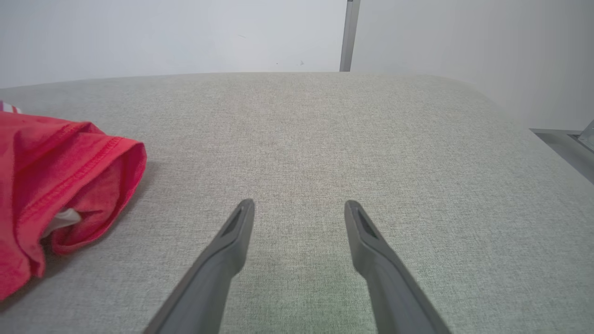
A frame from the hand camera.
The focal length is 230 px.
The spot at [345, 148] from the spot at [235, 77], distance? (Unit: millimetres) No need to be exact.
236 mm
Which sits closer to the camera, the spot at [345, 148] or the spot at [235, 77], in this frame?
the spot at [345, 148]
Determine whether the spot at [506, 118] or the spot at [126, 134] is closer to the camera.
the spot at [126, 134]
checking depth order, the spot at [264, 99] or the spot at [454, 222] nearer the camera?
the spot at [454, 222]
For this image, determine the depth of the spot at [453, 115]. (Unit: millimetres) No need to be exact.
297 mm
Straight-line distance, the spot at [454, 222] to the spot at [506, 118]? (Unit: millimetres) No need to be exact.
244 mm
